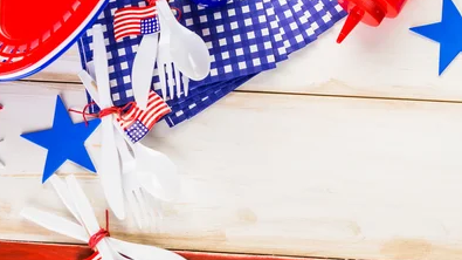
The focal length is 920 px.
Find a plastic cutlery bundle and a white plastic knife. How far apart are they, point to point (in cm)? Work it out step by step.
Plastic cutlery bundle: pixel (125, 148), depth ≈ 86.8 cm
White plastic knife: pixel (107, 130), depth ≈ 86.7 cm
Gap in the image plane ≈ 2.4 cm
Depth gap = 86.8 − 86.7 = 0.1 cm
Straight-line distance = √(gap in the image plane² + depth gap²) = √(2.4² + 0.1²) = 2.4 cm
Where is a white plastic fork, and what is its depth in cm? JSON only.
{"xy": [136, 189], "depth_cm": 87.2}
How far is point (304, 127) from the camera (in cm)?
88.5
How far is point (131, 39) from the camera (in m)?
0.879
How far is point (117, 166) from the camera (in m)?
0.867
